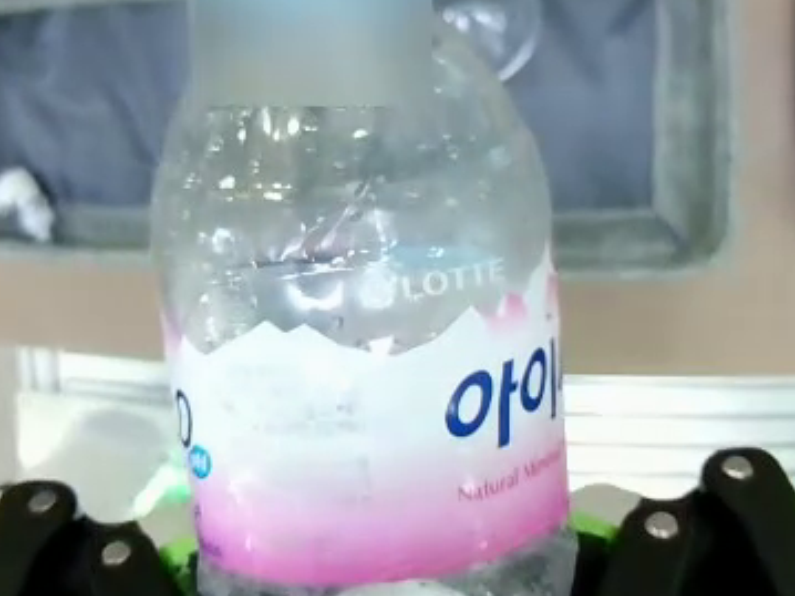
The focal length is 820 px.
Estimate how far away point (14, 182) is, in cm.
61.5
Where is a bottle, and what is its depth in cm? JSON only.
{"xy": [350, 222], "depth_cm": 10.0}
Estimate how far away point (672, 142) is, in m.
0.534
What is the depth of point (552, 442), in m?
0.110
